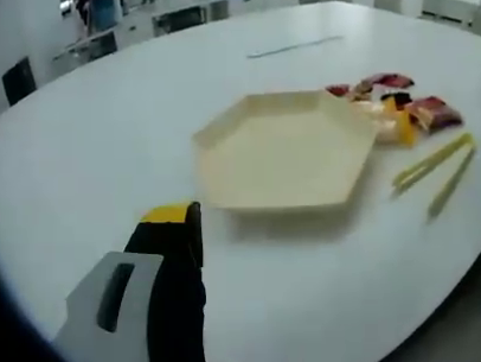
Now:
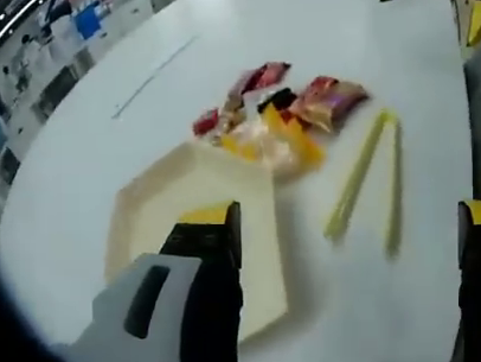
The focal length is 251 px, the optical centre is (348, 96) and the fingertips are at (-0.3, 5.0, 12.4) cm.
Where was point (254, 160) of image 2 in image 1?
[368, 118]
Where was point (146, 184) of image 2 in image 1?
[269, 103]
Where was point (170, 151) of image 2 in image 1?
[300, 91]
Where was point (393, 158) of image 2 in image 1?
[461, 164]
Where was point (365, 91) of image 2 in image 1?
[461, 118]
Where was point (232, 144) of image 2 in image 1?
[353, 108]
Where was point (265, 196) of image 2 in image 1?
[364, 143]
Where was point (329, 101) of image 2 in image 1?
[435, 111]
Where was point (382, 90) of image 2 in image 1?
[472, 123]
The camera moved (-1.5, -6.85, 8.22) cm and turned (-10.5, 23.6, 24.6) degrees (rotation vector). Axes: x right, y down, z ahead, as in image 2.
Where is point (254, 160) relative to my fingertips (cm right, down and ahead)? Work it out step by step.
Match in image 1: (368, 118)
Lens distortion: small
Without the rotation = (368, 118) rotated by (10.5, -23.6, -24.6) degrees = (262, 85)
Disparity in y = 85 - 160 = -75 px
Pixels from centre = 85 - 96 = -11 px
Depth = (focal length × move down - pixels from centre × move ahead) / disparity = (251 × (-6.85) - (-11) × 8.22) / (-75) = (-1719.35 - (-90.42)) / (-75) = -1628.93 / (-75) = 21.7 cm
Right of the camera ≈ -8.8 cm
Down from the camera ≈ 6.0 cm
From the fingertips = (right, down, depth) - fingertips = (-8.8, 6.0, 21.7) - (-0.3, 5.0, 12.4) = (-8.5, 1.0, 9.3) cm
Between the fingers? no
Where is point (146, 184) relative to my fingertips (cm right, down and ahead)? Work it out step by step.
Match in image 1: (269, 103)
Lens distortion: too large to triangulate
Estimated depth ≈ 19.3 cm
Right of the camera ≈ -21.9 cm
Down from the camera ≈ 9.5 cm
From the fingertips = (right, down, depth) - fingertips = (-21.9, 9.5, 19.3) - (-0.3, 5.0, 12.4) = (-21.6, 4.5, 6.9) cm
Between the fingers? no
